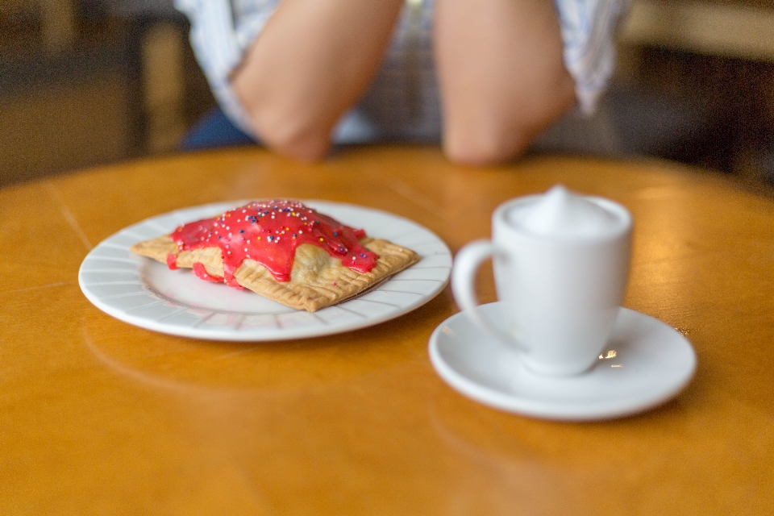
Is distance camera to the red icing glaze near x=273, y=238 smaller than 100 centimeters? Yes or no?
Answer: yes
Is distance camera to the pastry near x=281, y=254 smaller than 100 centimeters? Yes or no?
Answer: yes
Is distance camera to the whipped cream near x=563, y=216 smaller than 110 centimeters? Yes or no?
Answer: yes
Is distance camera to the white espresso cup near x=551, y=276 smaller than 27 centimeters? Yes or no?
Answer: no
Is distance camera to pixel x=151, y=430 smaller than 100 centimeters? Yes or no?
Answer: yes
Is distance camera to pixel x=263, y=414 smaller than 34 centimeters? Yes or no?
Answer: no
